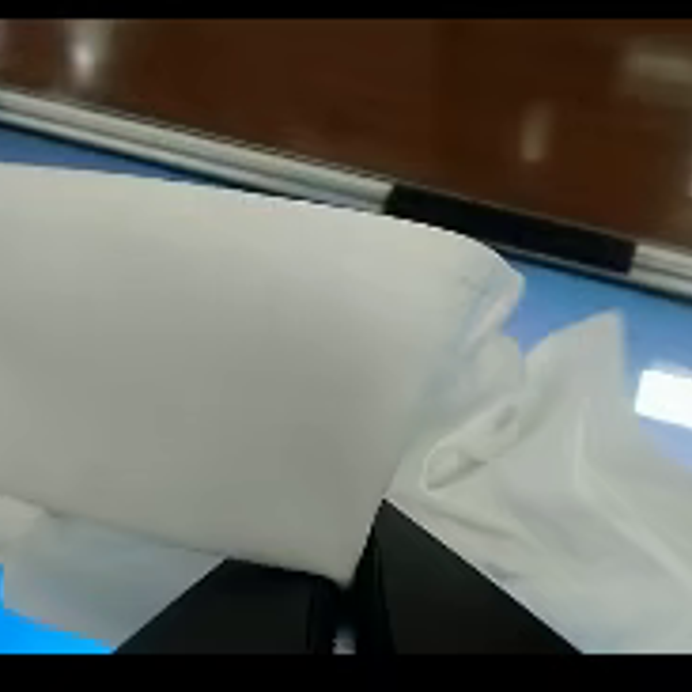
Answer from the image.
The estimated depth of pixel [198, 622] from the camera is 112 millimeters.
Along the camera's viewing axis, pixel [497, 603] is 120 millimeters out.
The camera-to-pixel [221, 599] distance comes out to 120 millimeters.
